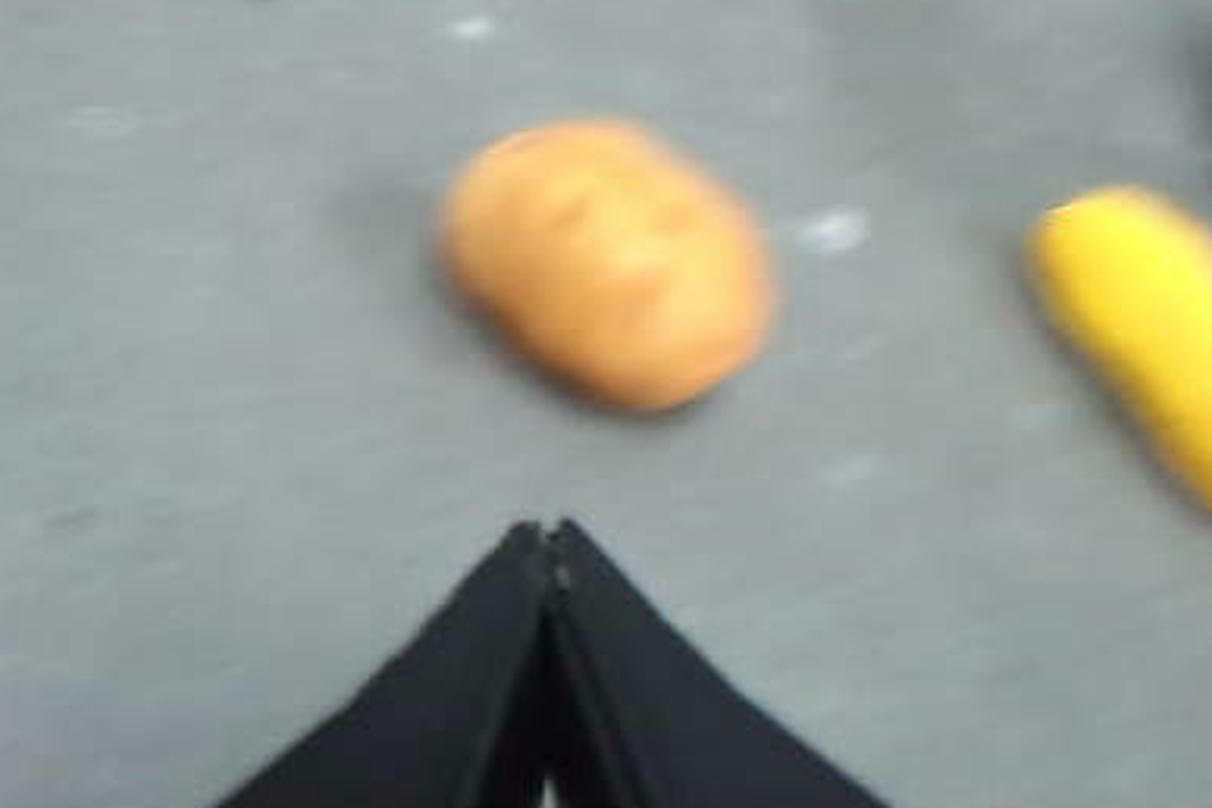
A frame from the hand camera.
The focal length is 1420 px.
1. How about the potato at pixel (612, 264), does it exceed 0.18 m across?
No.
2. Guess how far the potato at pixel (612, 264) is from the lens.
339 mm from the camera.
